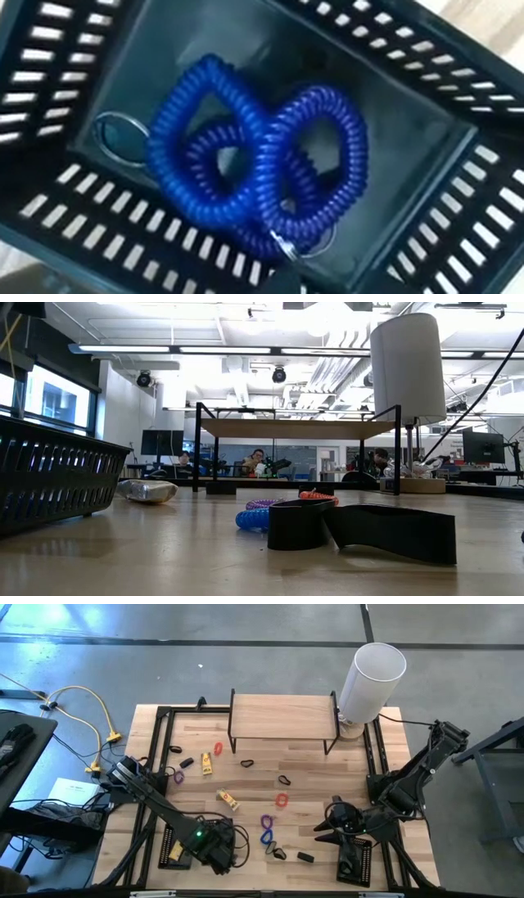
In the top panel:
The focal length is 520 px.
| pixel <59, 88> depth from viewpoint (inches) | 6.7 |
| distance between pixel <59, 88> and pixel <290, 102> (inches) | 2.9 |
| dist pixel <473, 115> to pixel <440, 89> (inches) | 0.6 |
